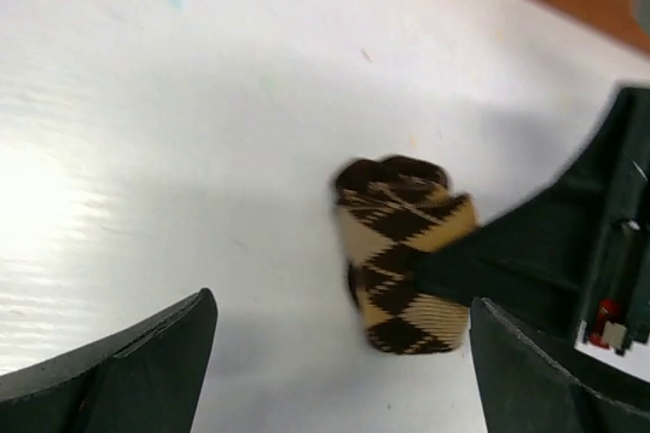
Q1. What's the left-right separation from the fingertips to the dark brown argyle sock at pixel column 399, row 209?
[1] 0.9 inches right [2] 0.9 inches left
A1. 1

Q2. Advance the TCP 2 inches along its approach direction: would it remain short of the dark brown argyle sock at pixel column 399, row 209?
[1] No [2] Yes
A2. 2

